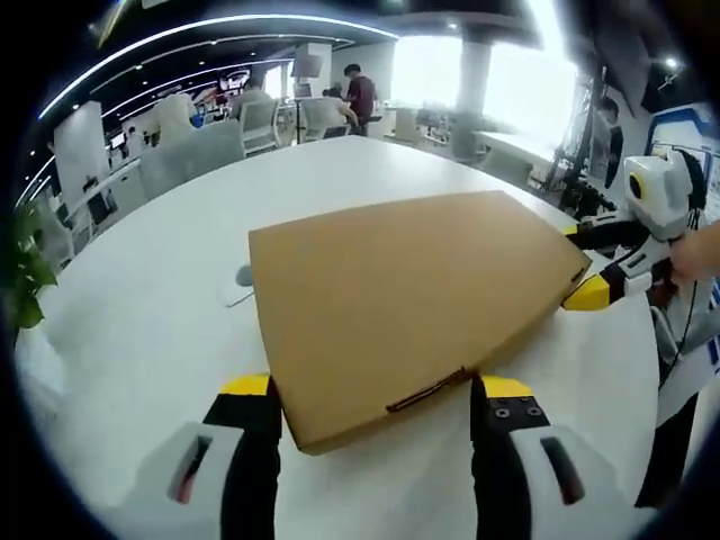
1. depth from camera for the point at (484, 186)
0.547 m
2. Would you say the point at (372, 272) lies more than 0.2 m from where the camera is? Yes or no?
No
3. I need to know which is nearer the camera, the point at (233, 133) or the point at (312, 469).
The point at (312, 469)
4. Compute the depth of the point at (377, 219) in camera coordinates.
0.189 m
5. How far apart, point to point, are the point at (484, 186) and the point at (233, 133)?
0.943 m
